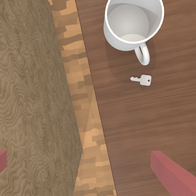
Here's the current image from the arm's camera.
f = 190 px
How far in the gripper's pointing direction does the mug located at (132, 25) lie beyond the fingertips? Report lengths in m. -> 0.270 meters
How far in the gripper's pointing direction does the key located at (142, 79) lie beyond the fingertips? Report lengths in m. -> 0.272 meters
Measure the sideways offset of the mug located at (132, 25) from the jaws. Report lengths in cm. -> right 8.7 centimeters
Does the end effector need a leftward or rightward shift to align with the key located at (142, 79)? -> right
